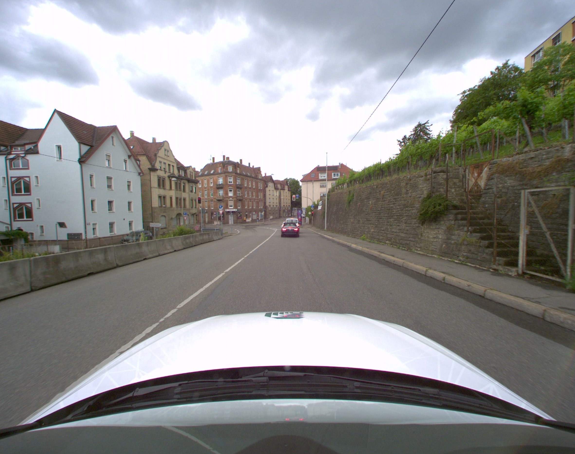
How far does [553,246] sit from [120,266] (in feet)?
41.2

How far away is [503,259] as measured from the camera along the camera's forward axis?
6170 mm

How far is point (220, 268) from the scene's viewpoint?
766 centimetres

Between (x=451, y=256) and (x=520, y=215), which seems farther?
(x=451, y=256)

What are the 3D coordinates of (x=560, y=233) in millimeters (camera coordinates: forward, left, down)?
(5901, -6557, 151)

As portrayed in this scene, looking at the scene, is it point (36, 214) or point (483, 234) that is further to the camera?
point (36, 214)

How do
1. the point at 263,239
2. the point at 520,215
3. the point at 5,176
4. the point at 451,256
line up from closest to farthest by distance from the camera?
the point at 520,215
the point at 451,256
the point at 263,239
the point at 5,176

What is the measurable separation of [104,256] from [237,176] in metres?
66.4

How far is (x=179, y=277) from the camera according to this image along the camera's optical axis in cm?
649

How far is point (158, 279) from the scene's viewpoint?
6.42 metres

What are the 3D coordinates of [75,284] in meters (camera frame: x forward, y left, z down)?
(6.12, 5.63, 1.51)

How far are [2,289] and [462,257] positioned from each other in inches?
473

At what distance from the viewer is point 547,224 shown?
20.3ft

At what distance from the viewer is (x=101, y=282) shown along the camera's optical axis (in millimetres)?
6303

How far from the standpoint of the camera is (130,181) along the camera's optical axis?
1293 inches

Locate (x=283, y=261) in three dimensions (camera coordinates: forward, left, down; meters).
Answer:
(8.89, 0.17, 1.25)

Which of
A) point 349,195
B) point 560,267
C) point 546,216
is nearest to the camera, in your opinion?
point 560,267

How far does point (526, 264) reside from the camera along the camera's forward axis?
6010 millimetres

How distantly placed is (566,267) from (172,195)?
47294 millimetres

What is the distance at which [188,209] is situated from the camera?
50965 mm

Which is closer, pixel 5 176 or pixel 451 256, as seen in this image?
pixel 451 256

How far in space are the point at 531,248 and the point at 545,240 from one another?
0.32 metres

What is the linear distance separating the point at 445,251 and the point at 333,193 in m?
24.2
